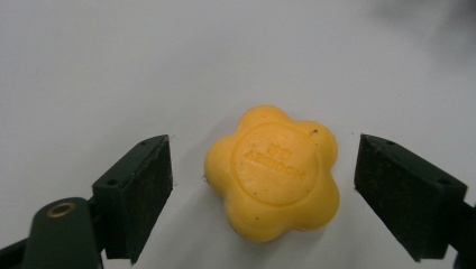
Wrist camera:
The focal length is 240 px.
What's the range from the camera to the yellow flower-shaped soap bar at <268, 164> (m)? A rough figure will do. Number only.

0.11

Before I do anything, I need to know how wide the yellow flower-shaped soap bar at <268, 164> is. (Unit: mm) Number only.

61

